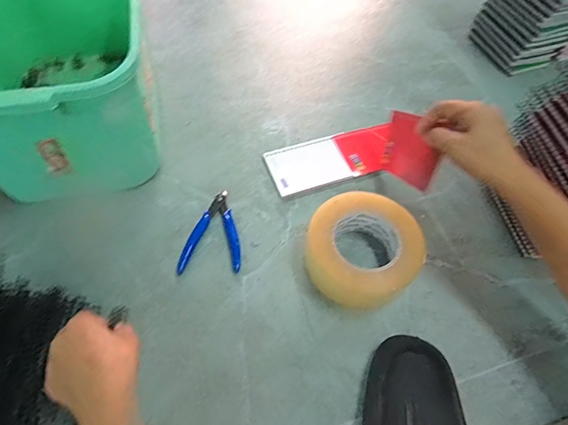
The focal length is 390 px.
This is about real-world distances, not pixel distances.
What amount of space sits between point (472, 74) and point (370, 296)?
1.624ft

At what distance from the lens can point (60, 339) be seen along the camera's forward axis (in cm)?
34.3

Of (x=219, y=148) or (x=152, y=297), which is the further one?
(x=219, y=148)

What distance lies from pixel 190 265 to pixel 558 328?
1.454ft

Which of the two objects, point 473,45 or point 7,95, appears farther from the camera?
point 473,45

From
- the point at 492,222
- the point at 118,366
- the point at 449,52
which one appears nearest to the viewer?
the point at 118,366

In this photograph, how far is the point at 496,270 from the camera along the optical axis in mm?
494

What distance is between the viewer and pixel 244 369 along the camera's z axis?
16.50 inches

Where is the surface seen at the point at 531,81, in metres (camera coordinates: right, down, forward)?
(0.430, -0.227, 0.672)

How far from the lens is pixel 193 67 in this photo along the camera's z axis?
674mm

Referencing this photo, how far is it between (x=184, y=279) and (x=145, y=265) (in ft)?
0.176

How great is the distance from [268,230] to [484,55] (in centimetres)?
54.9

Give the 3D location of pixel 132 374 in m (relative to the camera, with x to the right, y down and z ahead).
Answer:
(-0.131, 0.140, 0.335)

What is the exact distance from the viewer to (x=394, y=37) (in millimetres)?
755

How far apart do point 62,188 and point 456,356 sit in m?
0.521

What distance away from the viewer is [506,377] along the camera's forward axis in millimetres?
423

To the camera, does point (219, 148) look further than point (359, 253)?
Yes

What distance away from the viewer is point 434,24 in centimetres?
79.1

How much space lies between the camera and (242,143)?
0.583m

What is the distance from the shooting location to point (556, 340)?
44.8 cm

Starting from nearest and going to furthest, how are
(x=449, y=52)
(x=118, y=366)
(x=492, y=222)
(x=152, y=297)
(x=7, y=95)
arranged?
(x=118, y=366), (x=7, y=95), (x=152, y=297), (x=492, y=222), (x=449, y=52)

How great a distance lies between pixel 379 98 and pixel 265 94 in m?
0.193

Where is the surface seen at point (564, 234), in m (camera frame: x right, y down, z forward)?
(0.257, 0.020, 0.355)
